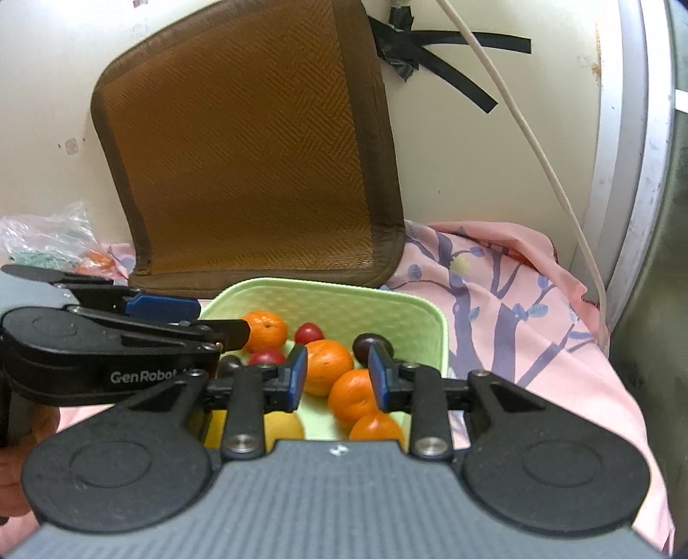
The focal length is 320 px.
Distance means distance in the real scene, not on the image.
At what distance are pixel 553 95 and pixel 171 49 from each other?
1.441 ft

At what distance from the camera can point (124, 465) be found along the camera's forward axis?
4.3cm

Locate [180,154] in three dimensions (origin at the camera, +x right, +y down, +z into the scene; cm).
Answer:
(-18.8, -14.7, 33.8)

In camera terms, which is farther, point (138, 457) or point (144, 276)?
point (144, 276)

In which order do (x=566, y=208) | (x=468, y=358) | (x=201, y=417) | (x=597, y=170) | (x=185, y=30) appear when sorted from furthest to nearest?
(x=597, y=170) → (x=185, y=30) → (x=468, y=358) → (x=566, y=208) → (x=201, y=417)

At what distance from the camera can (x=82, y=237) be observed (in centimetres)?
40.0

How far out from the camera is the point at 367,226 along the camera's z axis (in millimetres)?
355

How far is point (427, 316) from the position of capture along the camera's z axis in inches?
8.39

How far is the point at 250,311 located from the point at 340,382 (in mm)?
103

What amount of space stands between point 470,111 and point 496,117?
0.032 metres

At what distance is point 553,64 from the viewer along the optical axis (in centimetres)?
23.6

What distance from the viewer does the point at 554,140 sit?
0.932 feet

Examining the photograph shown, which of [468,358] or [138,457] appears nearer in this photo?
[138,457]

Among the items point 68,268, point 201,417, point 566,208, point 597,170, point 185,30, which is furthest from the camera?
point 68,268

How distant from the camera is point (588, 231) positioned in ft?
1.042

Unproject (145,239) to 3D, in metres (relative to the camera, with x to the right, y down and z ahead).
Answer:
(-0.283, -0.054, 0.417)

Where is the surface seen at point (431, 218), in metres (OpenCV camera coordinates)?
(0.111, -0.067, 0.357)

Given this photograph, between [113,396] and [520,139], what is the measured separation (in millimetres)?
400

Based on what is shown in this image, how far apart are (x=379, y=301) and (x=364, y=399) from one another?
0.267 feet

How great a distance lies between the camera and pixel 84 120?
1.096ft

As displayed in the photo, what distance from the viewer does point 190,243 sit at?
15.69 inches

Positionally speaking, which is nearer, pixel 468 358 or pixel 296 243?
pixel 468 358

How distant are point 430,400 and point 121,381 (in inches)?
3.68
